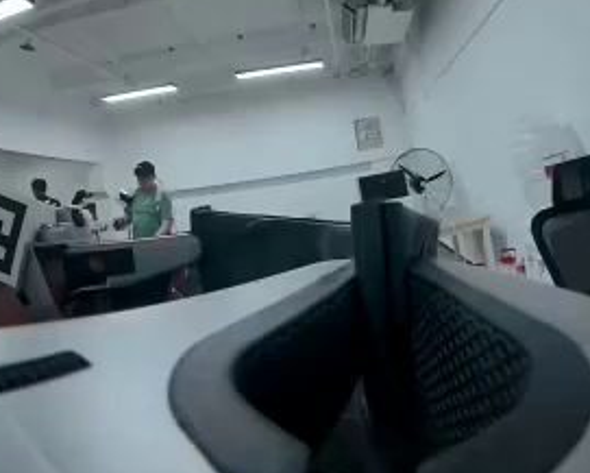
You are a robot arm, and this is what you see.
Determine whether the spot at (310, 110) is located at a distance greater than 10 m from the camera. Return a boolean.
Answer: False
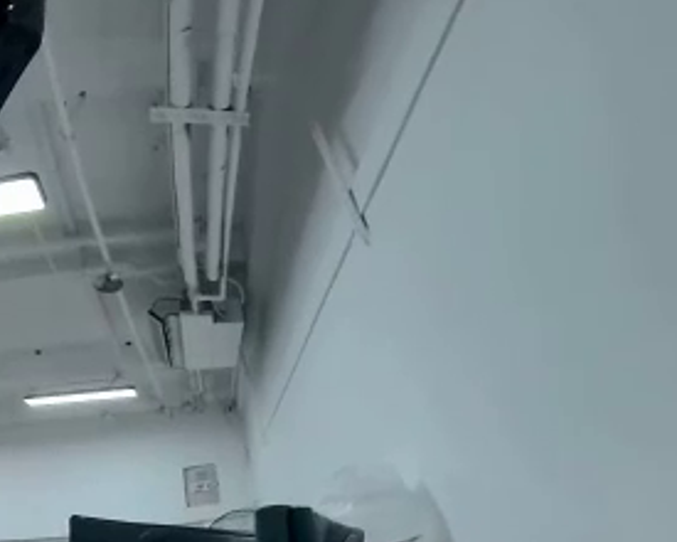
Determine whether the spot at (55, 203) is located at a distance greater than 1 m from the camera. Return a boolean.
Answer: True
